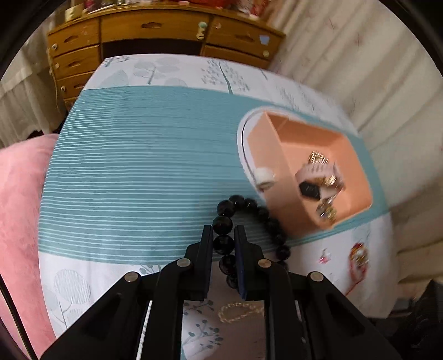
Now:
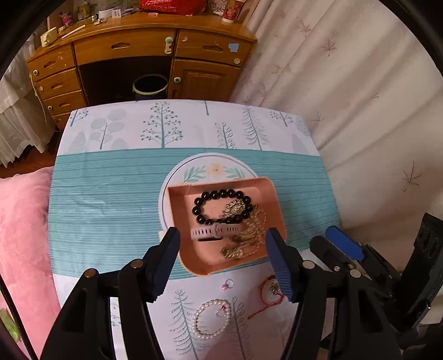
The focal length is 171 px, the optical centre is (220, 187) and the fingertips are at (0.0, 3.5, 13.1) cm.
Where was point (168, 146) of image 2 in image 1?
[236, 92]
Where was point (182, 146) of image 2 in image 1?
[252, 96]
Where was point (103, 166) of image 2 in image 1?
[153, 99]
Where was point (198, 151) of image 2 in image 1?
[269, 104]
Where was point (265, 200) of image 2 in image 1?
[341, 159]
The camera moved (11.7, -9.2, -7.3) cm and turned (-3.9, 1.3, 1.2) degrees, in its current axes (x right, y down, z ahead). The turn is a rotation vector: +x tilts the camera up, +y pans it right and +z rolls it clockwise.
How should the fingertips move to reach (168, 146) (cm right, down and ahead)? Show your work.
Same point in image 1: (236, 92)
Lens distortion: too large to triangulate
Estimated depth ≈ 30.8 cm
Right of the camera ≈ -9.9 cm
Down from the camera ≈ -7.9 cm
From the fingertips = (right, down, depth) - fingertips = (-9.9, -7.9, 30.8) - (0.0, 3.5, 13.1) = (-9.9, -11.4, 17.7) cm
Is that point where the fingertips would close? no
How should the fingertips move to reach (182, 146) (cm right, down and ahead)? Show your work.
Same point in image 1: (252, 96)
Lens distortion: too large to triangulate
Estimated depth ≈ 31.7 cm
Right of the camera ≈ -7.2 cm
Down from the camera ≈ -7.9 cm
From the fingertips = (right, down, depth) - fingertips = (-7.2, -7.9, 31.7) - (0.0, 3.5, 13.1) = (-7.2, -11.4, 18.6) cm
Is that point where the fingertips would close? no
